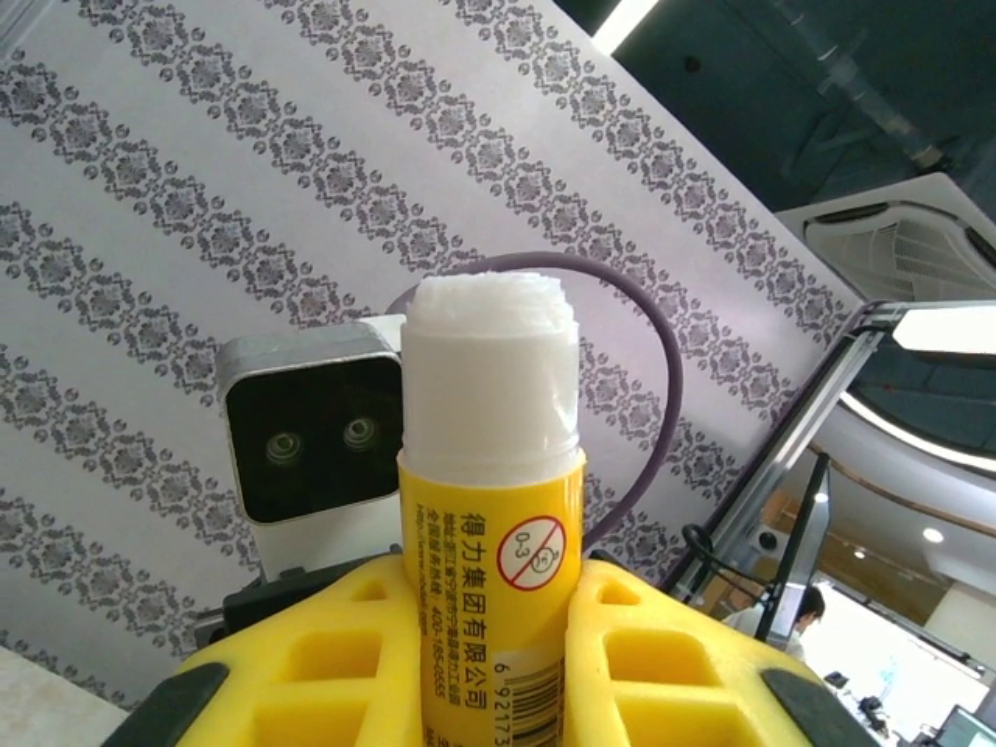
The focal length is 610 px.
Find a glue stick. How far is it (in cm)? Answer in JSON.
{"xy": [492, 459], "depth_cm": 7.2}
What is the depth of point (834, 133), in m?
2.765
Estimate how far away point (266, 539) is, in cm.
16.2
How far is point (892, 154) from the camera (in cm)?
256.3
